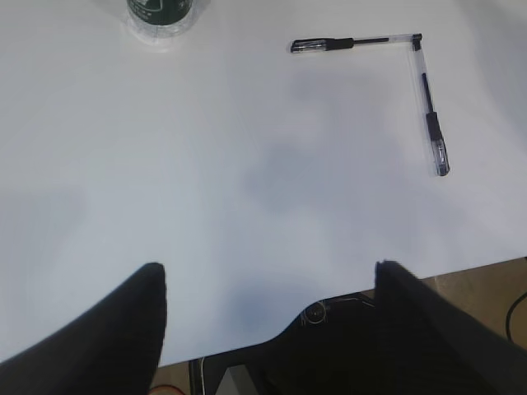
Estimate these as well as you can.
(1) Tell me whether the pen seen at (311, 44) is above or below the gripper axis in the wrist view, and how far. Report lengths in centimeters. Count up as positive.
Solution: 5.7
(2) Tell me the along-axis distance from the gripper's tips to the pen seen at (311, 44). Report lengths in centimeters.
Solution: 33.5
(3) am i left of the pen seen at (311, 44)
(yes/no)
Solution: Yes.
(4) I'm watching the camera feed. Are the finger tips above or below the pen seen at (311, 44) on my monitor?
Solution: Below.
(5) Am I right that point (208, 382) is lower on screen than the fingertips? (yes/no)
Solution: Yes.
